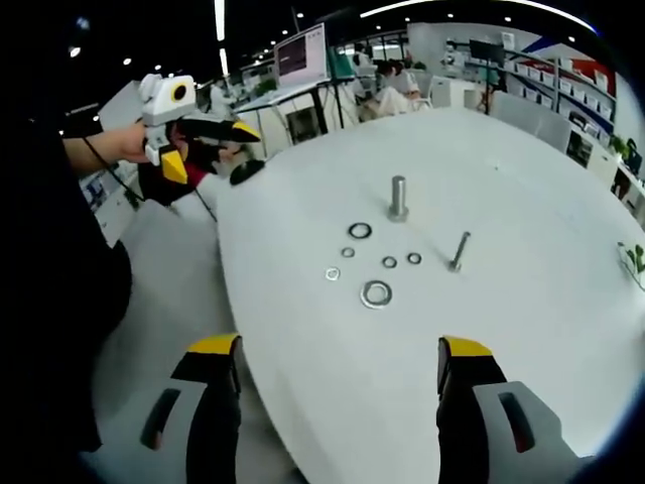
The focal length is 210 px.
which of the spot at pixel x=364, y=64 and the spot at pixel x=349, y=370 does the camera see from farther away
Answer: the spot at pixel x=364, y=64
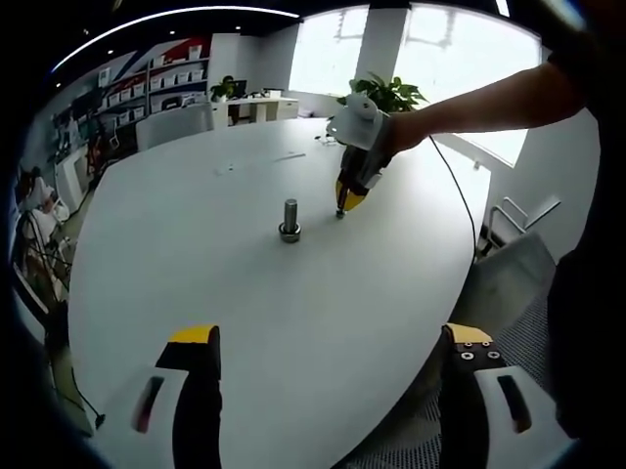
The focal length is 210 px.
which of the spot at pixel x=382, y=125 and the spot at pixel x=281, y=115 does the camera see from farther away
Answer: the spot at pixel x=281, y=115
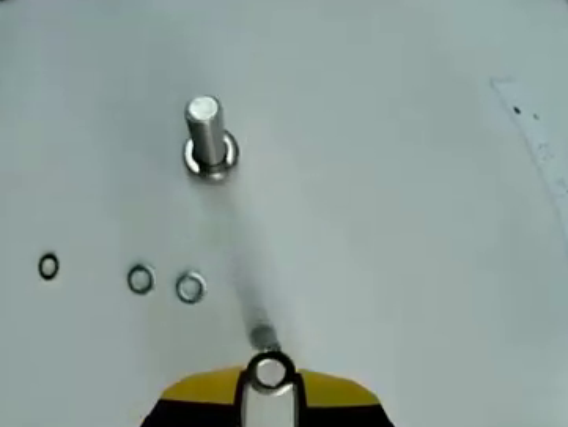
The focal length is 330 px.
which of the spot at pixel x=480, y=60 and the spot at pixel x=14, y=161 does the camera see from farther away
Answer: the spot at pixel x=480, y=60
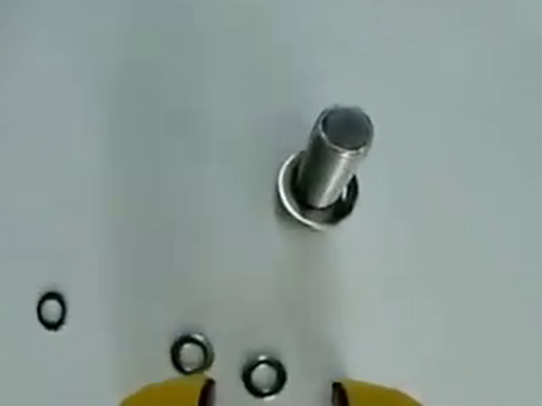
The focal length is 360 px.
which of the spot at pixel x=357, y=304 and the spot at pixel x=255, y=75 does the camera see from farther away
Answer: the spot at pixel x=255, y=75
